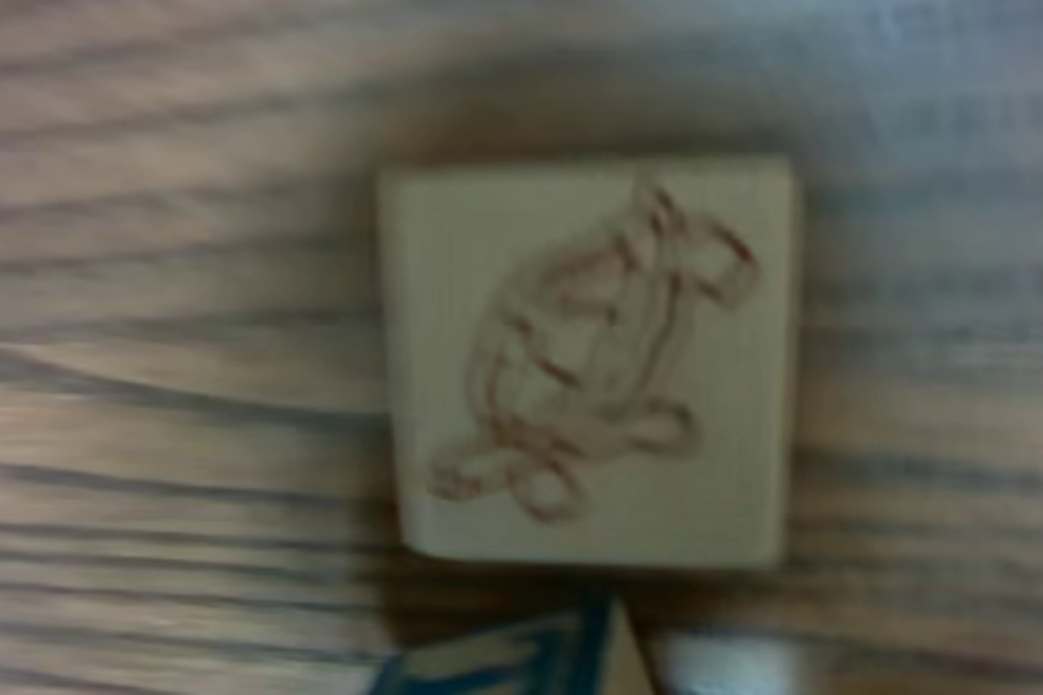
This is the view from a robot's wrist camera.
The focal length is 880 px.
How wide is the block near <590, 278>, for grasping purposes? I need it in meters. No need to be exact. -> I'd say 0.03 m.
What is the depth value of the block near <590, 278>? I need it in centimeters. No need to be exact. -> Its depth is about 6 cm.
